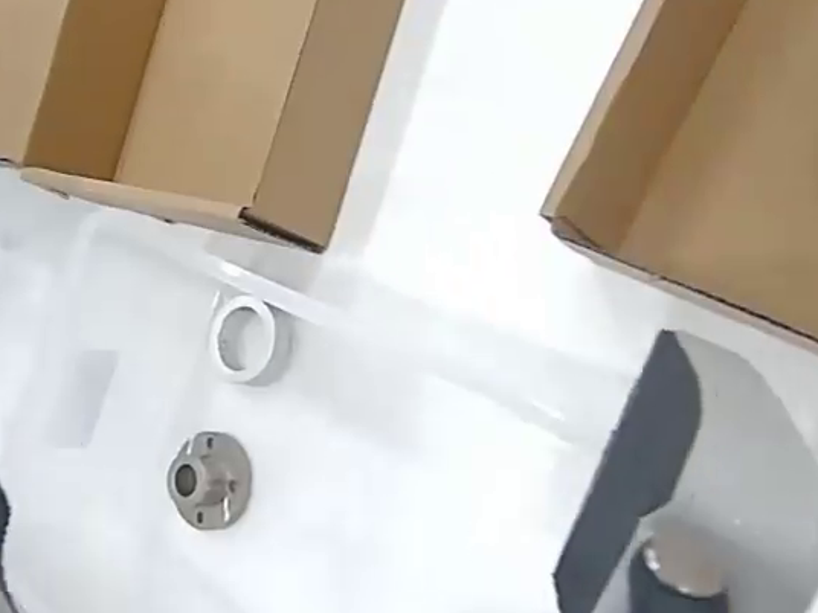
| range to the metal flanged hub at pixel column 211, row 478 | 40.2 centimetres. |
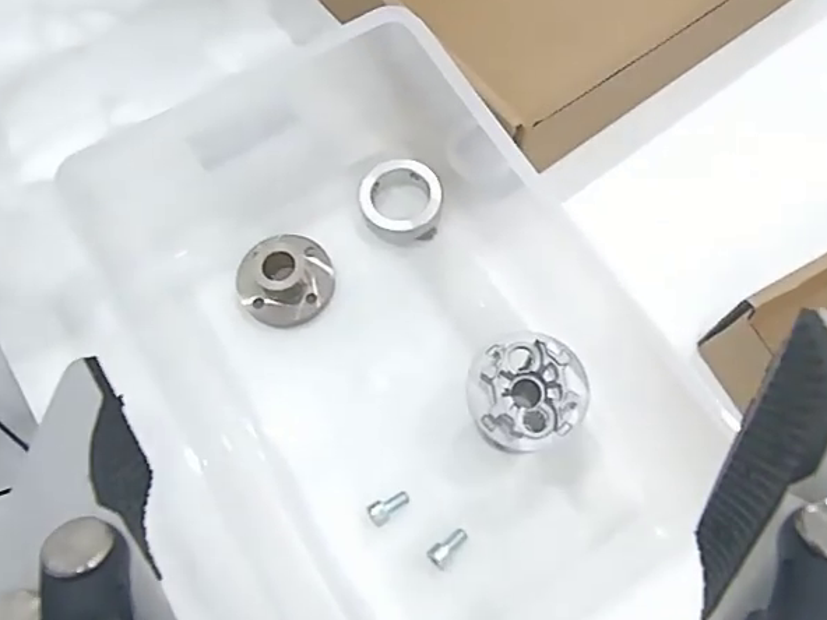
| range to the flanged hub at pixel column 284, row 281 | 36.8 centimetres. |
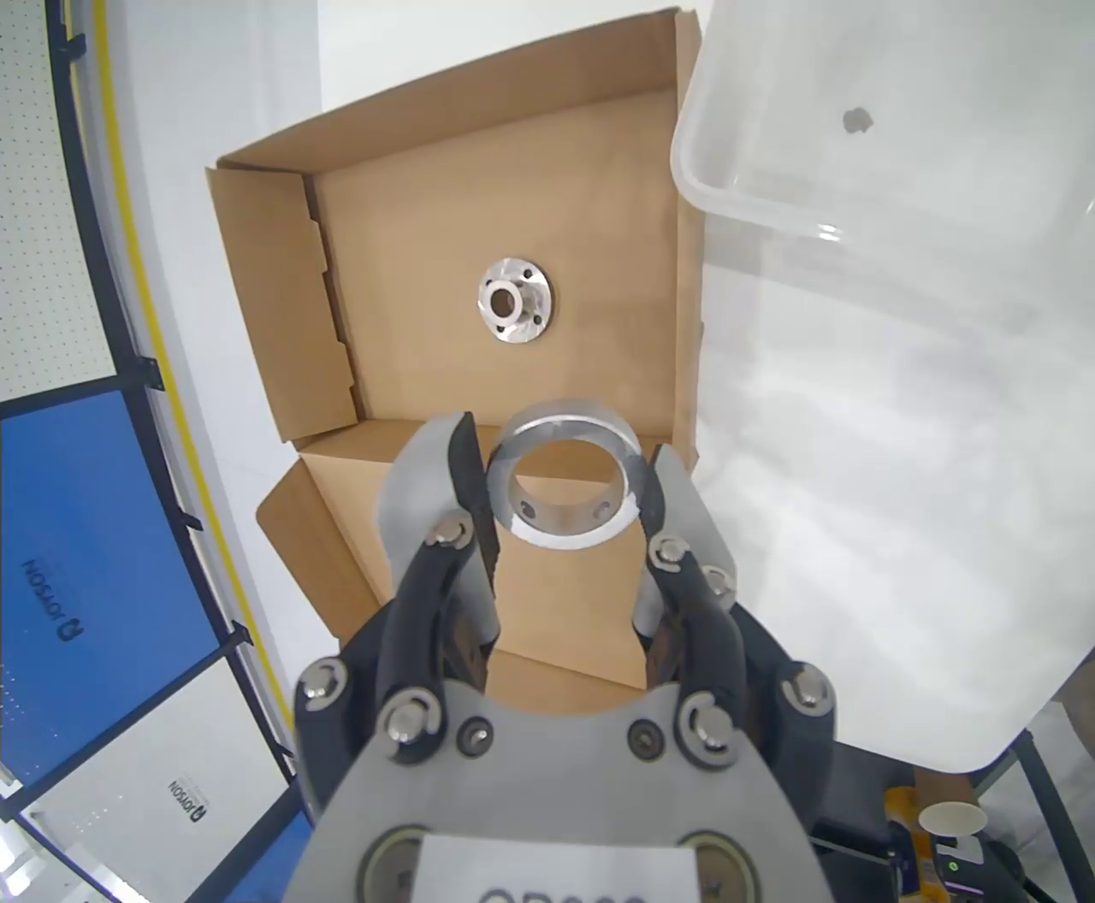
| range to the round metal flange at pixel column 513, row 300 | 28.5 centimetres. |
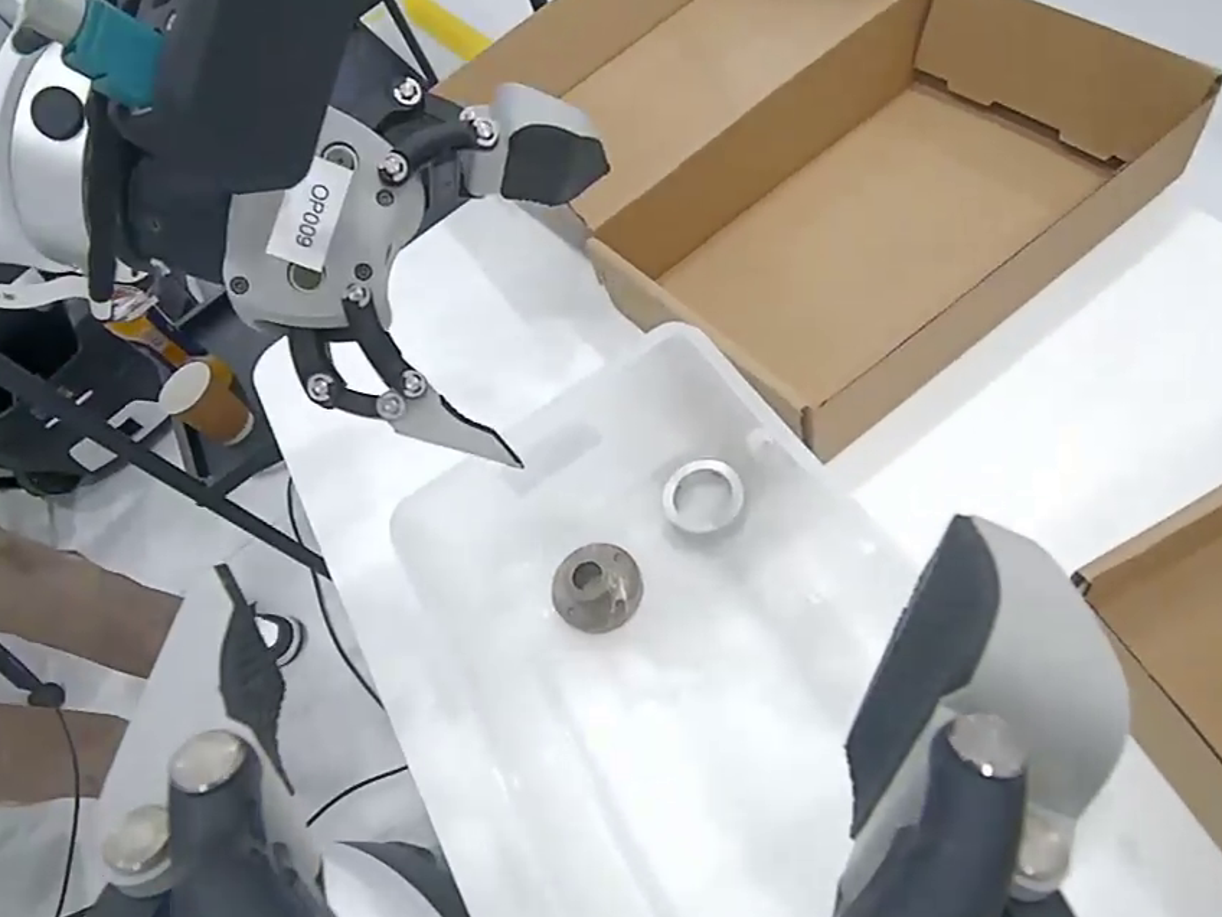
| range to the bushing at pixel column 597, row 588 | 40.6 centimetres. |
